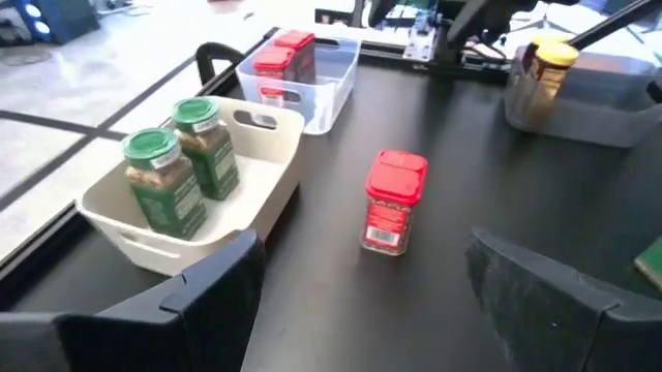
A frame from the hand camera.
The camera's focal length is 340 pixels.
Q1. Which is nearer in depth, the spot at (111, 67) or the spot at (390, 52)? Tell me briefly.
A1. Should be the spot at (390, 52).

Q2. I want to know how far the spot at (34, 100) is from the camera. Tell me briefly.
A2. Looks like 215cm.

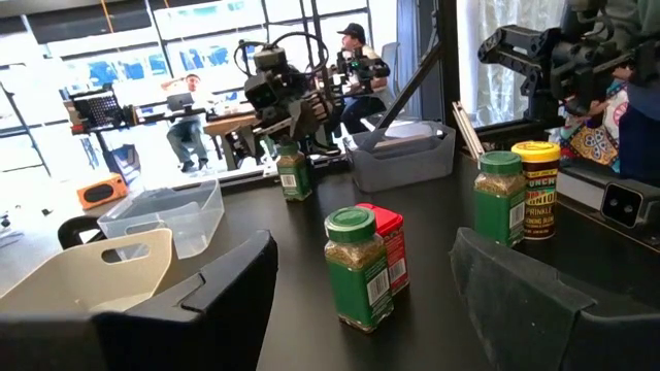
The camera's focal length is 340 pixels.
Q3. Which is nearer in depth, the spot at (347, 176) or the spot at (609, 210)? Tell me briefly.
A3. Should be the spot at (609, 210).

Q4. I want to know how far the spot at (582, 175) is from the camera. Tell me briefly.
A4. Looks like 50cm.

